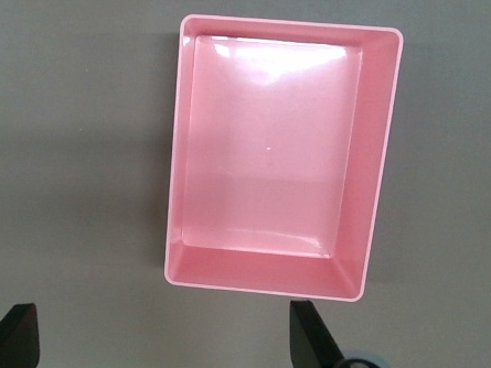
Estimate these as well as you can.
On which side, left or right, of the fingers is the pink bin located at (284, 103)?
right

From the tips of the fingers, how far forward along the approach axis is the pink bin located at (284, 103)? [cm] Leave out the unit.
42.1

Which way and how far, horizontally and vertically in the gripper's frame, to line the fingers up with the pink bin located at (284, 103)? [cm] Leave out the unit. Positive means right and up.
(13.8, 8.0)

